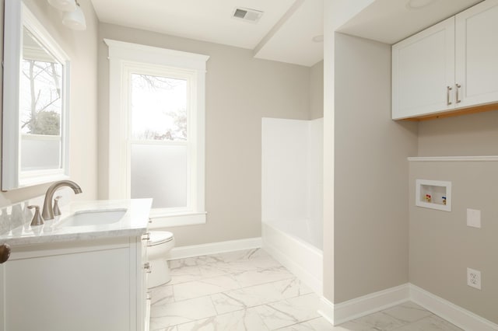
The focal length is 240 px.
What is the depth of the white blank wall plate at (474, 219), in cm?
172.9
